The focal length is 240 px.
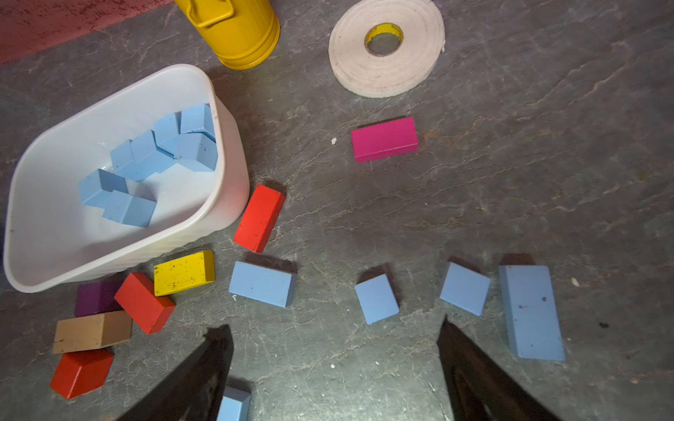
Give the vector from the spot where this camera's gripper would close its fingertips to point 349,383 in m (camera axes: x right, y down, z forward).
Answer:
(0.013, 0.089, 0.104)

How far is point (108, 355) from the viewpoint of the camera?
0.247m

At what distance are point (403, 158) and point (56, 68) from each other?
0.581 metres

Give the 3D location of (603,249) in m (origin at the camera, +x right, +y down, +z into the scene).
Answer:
(0.212, 0.032, 0.184)

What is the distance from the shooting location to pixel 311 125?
0.866ft

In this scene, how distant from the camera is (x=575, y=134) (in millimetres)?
205

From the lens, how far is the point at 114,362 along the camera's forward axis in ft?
0.817

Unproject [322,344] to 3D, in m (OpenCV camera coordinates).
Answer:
(-0.009, 0.115, 0.211)

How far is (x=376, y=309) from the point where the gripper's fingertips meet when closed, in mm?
109

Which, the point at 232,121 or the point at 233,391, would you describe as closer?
the point at 233,391

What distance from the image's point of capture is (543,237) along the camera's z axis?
194 mm

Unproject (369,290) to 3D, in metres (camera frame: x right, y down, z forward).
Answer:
(0.031, 0.066, 0.199)

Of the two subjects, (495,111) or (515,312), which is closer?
(515,312)

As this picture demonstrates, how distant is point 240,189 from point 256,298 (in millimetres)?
98

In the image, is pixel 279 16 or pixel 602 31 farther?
pixel 279 16

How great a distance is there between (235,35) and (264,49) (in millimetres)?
38

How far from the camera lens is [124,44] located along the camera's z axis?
1.215 feet

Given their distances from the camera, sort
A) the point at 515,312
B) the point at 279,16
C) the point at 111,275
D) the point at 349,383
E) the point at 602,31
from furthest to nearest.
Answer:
the point at 279,16
the point at 111,275
the point at 602,31
the point at 349,383
the point at 515,312

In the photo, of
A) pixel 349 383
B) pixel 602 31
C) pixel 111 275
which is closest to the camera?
pixel 349 383

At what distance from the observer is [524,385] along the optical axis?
176 mm

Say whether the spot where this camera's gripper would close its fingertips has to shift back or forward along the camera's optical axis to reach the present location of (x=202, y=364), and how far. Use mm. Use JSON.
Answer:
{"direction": "back", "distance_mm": 20}

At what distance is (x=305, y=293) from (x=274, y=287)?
0.029 metres

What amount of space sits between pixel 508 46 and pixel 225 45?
30.3cm

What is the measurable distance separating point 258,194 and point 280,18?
0.230 meters

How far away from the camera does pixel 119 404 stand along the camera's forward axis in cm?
23.7

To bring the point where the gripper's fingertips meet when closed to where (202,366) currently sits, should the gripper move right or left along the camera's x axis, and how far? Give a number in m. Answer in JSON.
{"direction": "left", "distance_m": 0.042}

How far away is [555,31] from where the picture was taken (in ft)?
0.753
